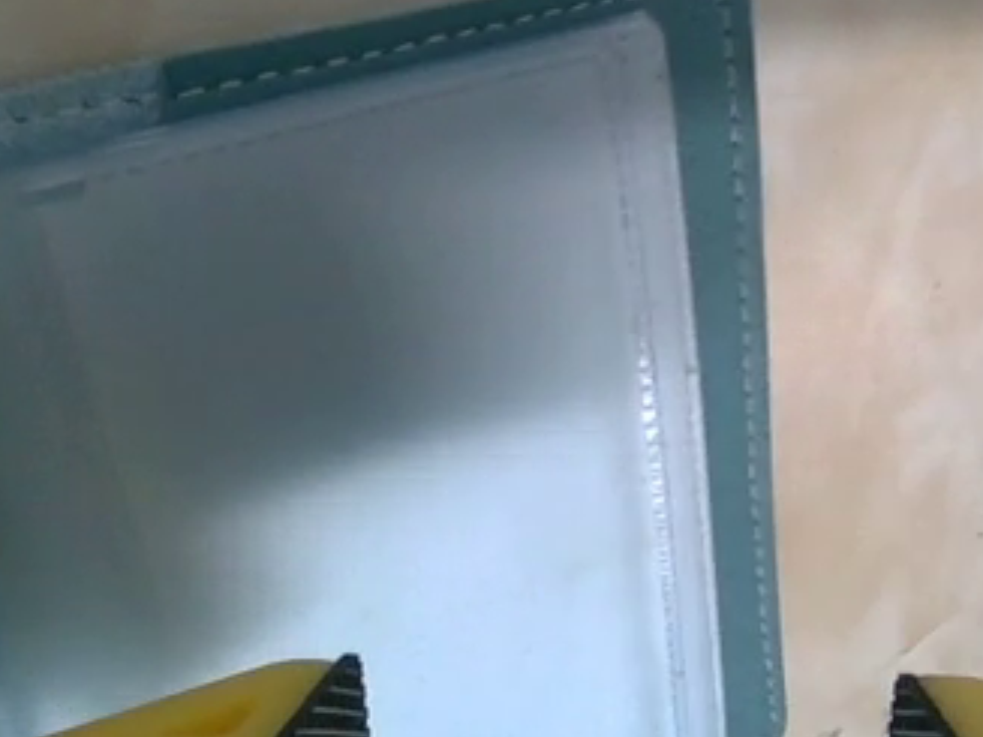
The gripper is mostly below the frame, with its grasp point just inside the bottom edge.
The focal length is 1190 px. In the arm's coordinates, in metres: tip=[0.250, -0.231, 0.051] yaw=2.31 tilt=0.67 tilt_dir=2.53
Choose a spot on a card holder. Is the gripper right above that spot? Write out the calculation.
Card holder: at (431, 377)
Going straight down, the gripper lands at: (450, 575)
Error right in the picture: about -0.001 m
Error up in the picture: about 0.021 m
Picture right, in the arm's axes = (cos(yaw), sin(yaw)) = (cos(2.31), sin(2.31)) = (-0.674, 0.739)
Picture up, in the arm's axes = (-sin(yaw), cos(yaw)) = (-0.739, -0.674)
Move = error right * picture right + error up * picture up = -0.001 * (-0.674, 0.739) + 0.021 * (-0.739, -0.674) = (-0.015, -0.015) m
Target = tip + move = (0.250, -0.231) + (-0.015, -0.015) = (0.235, -0.246) m
Length of the move = sqrt((-0.015)^2 + (-0.015)^2) = 0.021 m
Lined up (within 0.02 m)? 0.021 >= 0.02, so no
